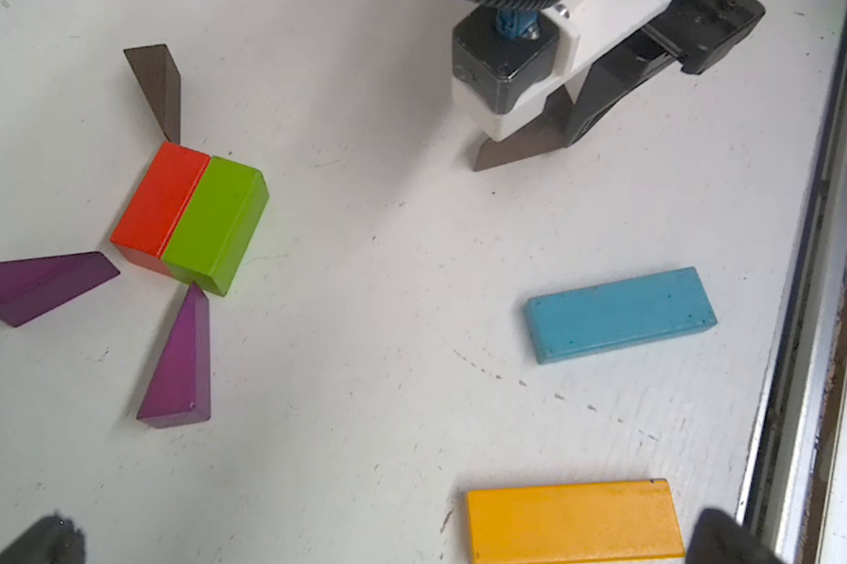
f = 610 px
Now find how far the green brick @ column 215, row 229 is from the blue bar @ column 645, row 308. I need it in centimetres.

Roughly 22.1 centimetres

